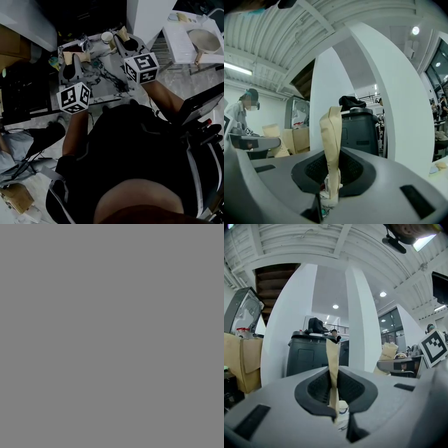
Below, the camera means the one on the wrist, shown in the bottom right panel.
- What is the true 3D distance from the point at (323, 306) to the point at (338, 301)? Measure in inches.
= 56.5
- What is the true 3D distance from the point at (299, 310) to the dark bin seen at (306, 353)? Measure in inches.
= 39.6
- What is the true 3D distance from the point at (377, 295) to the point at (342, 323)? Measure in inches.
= 161.8
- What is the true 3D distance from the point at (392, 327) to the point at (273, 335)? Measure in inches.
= 273.4
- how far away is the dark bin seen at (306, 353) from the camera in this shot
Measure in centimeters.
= 60.0
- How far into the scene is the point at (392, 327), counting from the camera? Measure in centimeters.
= 468.0
